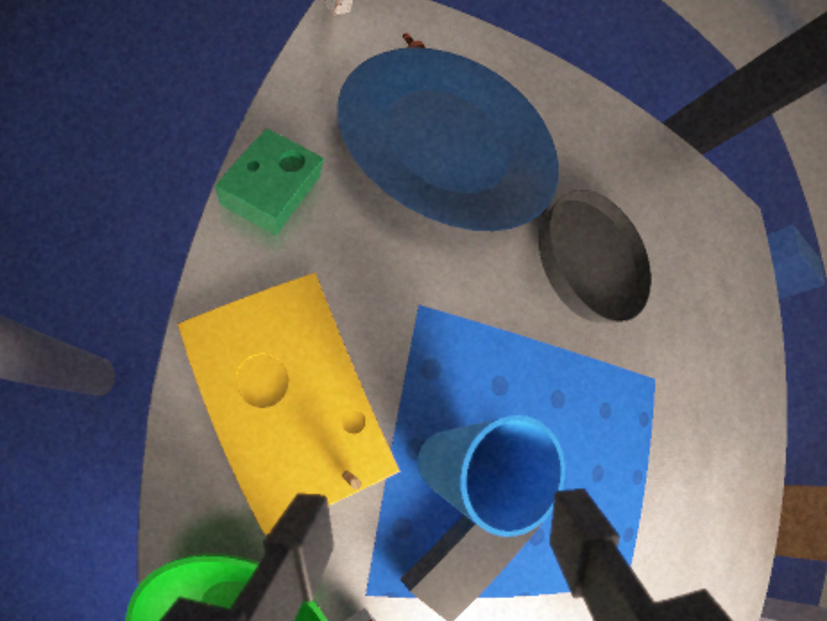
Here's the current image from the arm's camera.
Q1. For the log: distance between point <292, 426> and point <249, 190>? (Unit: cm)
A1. 16 cm.

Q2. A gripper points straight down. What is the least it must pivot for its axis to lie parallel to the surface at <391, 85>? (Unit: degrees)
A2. 67°.

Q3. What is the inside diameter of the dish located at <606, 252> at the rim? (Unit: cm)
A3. 14 cm.

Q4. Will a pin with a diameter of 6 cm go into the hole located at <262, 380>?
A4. No.

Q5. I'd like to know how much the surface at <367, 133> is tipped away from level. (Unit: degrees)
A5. 25°.

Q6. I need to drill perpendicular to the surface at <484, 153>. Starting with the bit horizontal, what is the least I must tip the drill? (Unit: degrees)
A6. 90°.

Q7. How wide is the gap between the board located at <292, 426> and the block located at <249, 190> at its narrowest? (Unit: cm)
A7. 4 cm.

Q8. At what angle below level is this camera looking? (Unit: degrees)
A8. 66°.

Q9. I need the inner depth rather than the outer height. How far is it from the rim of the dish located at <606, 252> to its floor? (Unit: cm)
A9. 2 cm.

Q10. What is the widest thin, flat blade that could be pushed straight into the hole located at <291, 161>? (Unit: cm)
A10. 2 cm.

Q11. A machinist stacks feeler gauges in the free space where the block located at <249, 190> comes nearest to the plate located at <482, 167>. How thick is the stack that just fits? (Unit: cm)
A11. 2 cm.

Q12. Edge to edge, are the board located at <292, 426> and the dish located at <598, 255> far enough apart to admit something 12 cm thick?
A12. Yes.

